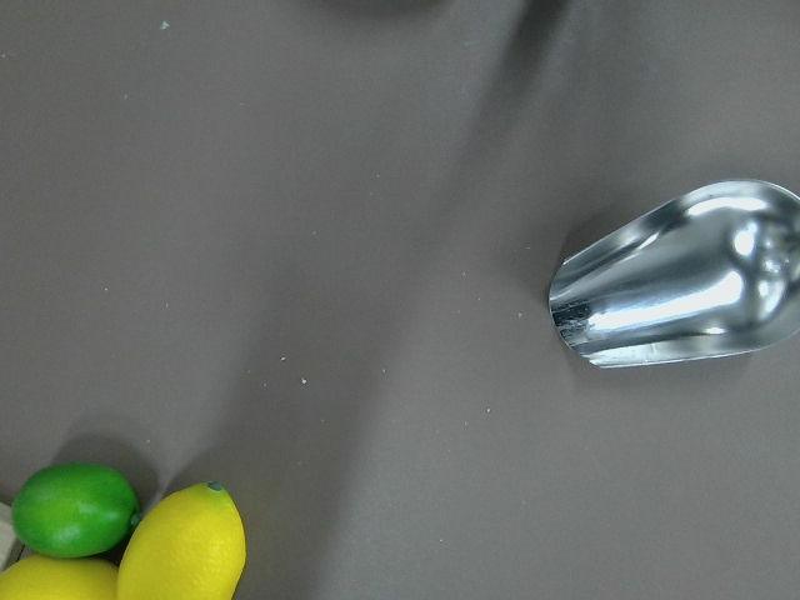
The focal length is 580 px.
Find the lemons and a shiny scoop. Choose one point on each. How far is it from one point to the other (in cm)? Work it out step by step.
Lemons: pixel (175, 550), depth ~ 31.5 cm
Shiny scoop: pixel (680, 281), depth ~ 34.2 cm
Gap across the image ~ 32.4 cm
Depth gap = 34.2 - 31.5 = 2.7 cm
Total distance = sqrt(gap across the image**2 + depth gap**2) = sqrt(32.4**2 + 2.7**2) = 32.5 cm
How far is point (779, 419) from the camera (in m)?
0.36
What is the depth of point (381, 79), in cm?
36.8
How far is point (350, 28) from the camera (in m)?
0.37
